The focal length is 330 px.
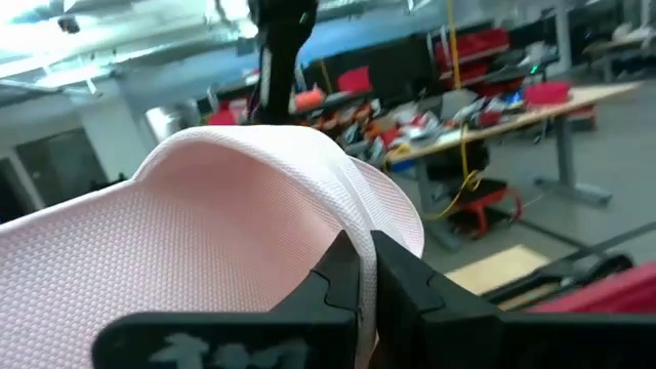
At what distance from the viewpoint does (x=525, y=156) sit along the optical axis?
3483 mm

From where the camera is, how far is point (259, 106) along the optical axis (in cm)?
49.2

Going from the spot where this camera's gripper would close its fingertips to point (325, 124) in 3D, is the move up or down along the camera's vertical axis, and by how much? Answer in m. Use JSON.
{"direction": "up", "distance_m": 0.391}

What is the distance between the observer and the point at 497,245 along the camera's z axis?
2.162 metres

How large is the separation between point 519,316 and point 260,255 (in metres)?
0.129

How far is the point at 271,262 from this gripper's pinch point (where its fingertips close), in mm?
58

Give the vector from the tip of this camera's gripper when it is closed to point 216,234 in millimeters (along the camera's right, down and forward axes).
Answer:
(-63, 4, 44)

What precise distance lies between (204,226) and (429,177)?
97.09 inches

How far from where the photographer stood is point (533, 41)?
399.8 cm

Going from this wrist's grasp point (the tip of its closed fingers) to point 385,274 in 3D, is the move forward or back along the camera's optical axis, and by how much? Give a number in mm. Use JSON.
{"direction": "back", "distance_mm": 32}

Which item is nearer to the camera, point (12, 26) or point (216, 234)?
point (216, 234)

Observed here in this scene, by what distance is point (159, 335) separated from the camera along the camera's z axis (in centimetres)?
3.5

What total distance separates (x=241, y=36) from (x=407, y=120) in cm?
286.2

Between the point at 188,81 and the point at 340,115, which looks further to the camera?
the point at 188,81

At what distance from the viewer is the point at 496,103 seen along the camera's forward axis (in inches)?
94.98

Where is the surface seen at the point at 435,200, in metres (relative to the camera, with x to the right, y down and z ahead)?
(0.811, 0.109, 2.535)

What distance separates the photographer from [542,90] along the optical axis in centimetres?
228.9

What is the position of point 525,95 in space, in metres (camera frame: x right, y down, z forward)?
(1.440, -0.664, 2.411)

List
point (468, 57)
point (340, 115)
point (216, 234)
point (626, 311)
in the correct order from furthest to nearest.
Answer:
point (468, 57) → point (340, 115) → point (626, 311) → point (216, 234)

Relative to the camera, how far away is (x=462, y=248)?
7.310 ft

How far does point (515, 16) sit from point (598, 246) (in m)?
3.871

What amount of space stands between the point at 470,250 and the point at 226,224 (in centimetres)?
230.2

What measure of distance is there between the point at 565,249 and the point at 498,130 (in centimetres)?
81.8

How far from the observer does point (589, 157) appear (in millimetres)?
3013

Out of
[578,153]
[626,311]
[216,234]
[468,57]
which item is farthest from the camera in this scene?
[468,57]

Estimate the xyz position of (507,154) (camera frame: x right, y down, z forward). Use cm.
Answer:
(200.2, -35.8, 368.7)

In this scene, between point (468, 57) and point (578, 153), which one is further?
point (468, 57)
